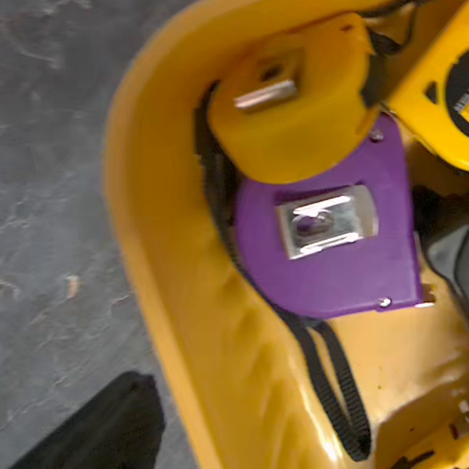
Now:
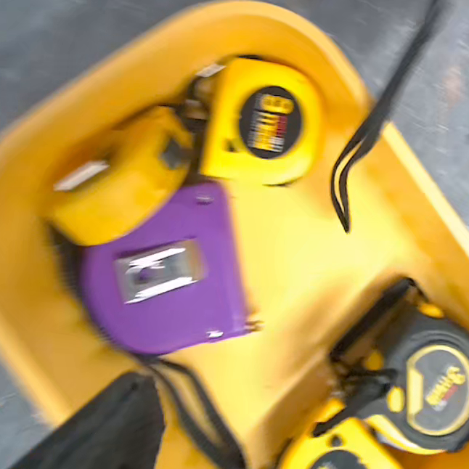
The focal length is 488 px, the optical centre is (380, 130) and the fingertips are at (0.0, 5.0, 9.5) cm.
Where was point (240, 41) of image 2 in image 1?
out of view
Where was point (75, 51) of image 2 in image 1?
out of view
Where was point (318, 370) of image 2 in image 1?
[451, 388]
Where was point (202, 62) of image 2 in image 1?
out of view
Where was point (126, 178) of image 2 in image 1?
[313, 114]
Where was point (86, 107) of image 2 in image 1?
out of view
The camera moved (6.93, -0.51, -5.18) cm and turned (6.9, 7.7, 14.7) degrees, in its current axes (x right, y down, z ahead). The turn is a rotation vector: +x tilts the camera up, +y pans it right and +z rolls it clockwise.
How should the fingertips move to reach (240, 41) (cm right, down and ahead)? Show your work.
Same point in image 1: out of view, so can't triangulate
Estimated depth: about 23.5 cm
Right of the camera: about -6.8 cm
Down from the camera: about -4.1 cm
Offset = (right, down, depth) - fingertips = (-6.8, -4.1, 23.5) - (0.0, 5.0, 9.5) = (-6.8, -9.1, 14.0) cm
Is that point where the fingertips would close? no
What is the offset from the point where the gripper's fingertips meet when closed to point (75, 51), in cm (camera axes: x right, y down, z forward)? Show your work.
Same point in image 1: out of view, so can't triangulate
Estimated depth: about 25.0 cm
Right of the camera: about -15.7 cm
Down from the camera: about -3.8 cm
Offset = (right, down, depth) - fingertips = (-15.7, -3.8, 25.0) - (0.0, 5.0, 9.5) = (-15.7, -8.8, 15.5) cm
Is that point where the fingertips would close? no
